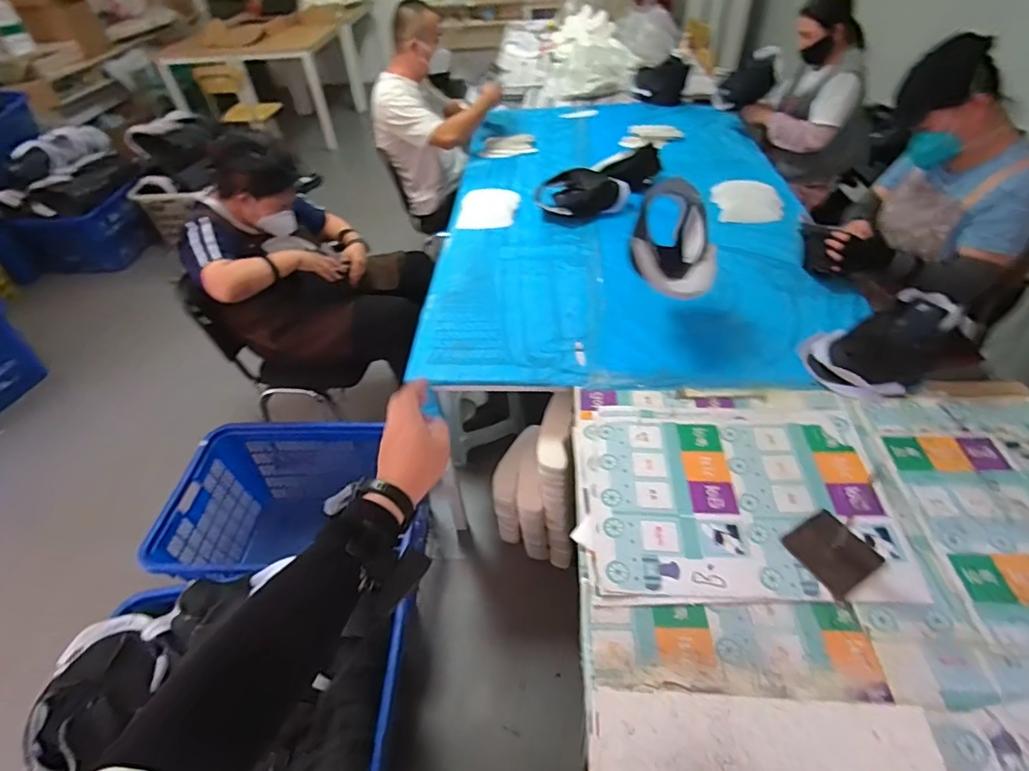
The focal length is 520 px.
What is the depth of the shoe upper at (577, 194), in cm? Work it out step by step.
Endpoints: (536, 189), (626, 201)
Physical span: about 31.1 cm
Span in the image = sqrt((626 - 536)^2 + (201 - 189)^2) = 91 px
Depth = focal length * physical span / span in the image = 520 * 31.1 / 91 = 177.7 cm
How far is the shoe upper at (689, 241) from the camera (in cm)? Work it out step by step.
Endpoints: (674, 178), (674, 298)
Physical span: about 29.1 cm
Span in the image = 298 - 178 = 120 px
Depth = focal length * physical span / span in the image = 520 * 29.1 / 120 = 126.1 cm
